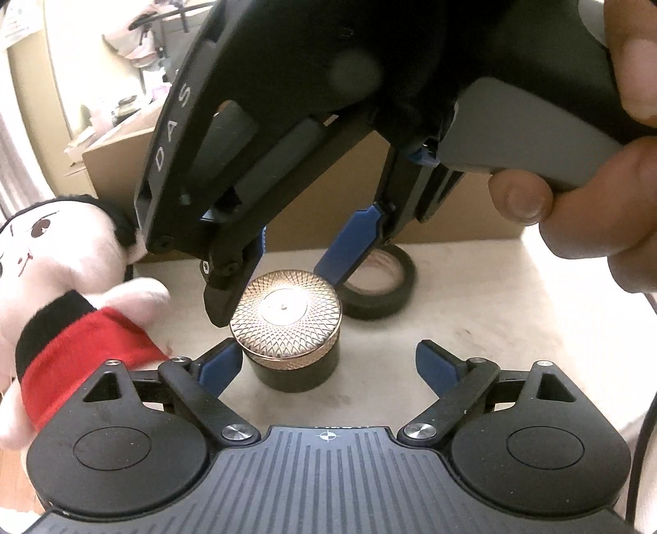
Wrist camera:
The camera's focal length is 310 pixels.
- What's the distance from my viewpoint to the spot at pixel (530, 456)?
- 5 centimeters
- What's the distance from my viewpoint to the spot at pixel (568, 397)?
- 7 centimeters
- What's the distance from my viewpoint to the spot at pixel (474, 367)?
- 10 centimeters
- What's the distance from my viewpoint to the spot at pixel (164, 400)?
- 9 centimeters
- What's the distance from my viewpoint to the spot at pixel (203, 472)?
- 5 centimeters
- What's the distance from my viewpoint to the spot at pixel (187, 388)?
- 8 centimeters
